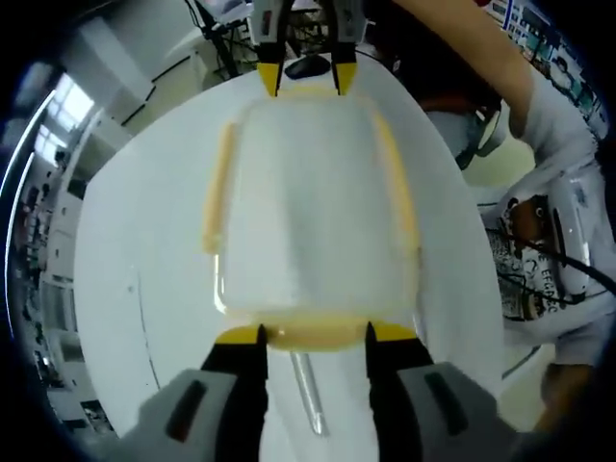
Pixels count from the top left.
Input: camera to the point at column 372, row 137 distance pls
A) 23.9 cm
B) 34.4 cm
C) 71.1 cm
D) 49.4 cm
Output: A
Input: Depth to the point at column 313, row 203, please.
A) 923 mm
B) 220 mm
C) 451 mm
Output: B
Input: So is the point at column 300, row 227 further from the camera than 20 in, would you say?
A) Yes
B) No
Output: B
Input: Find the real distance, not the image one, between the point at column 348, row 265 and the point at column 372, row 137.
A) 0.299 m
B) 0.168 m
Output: B
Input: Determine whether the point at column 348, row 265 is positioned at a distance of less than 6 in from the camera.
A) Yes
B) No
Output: B
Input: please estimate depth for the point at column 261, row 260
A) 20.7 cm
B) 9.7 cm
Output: A
